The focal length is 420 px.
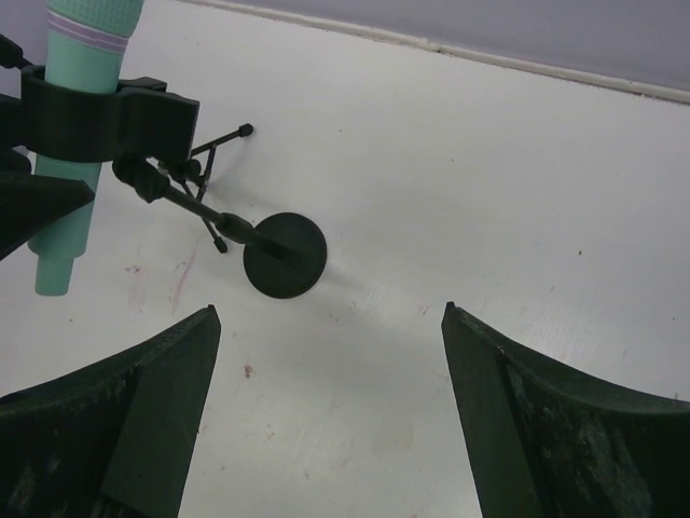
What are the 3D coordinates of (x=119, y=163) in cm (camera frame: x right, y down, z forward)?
(-14.5, -6.2, 26.6)

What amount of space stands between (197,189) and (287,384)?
301mm

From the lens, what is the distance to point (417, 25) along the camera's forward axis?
54.8cm

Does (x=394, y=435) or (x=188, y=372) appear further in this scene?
(x=394, y=435)

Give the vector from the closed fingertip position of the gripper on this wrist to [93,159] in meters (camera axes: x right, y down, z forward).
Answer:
(-0.139, -0.078, 0.090)

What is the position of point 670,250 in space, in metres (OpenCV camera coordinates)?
(0.332, -0.011, 0.431)

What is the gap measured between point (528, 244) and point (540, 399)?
0.429m

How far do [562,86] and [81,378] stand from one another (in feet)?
1.842

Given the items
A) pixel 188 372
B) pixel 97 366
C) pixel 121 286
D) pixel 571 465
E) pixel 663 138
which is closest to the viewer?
pixel 571 465

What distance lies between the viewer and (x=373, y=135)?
1.794 ft

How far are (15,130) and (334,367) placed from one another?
0.369 metres

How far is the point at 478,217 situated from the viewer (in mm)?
490

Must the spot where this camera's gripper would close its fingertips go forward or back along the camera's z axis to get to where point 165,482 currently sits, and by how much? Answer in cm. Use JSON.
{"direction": "back", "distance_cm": 4.3}

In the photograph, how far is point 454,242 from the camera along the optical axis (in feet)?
1.612

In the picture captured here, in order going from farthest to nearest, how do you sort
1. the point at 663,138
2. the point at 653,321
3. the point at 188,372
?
1. the point at 663,138
2. the point at 653,321
3. the point at 188,372

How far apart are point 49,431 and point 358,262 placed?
0.455 m

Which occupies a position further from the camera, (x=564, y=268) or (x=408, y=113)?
(x=408, y=113)

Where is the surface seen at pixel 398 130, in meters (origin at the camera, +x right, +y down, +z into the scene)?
(0.064, -0.167, 0.539)

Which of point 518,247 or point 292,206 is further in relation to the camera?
point 292,206

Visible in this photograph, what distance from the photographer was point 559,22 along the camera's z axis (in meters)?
0.453

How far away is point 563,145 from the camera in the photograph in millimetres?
482

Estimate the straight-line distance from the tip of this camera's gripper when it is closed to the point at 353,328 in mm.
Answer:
357

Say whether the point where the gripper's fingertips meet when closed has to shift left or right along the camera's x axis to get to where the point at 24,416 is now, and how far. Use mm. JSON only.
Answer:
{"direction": "left", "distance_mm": 42}

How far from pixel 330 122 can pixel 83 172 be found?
0.373 m

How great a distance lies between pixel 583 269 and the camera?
17.67 inches

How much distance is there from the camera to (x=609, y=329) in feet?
1.414

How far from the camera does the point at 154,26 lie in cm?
69.2
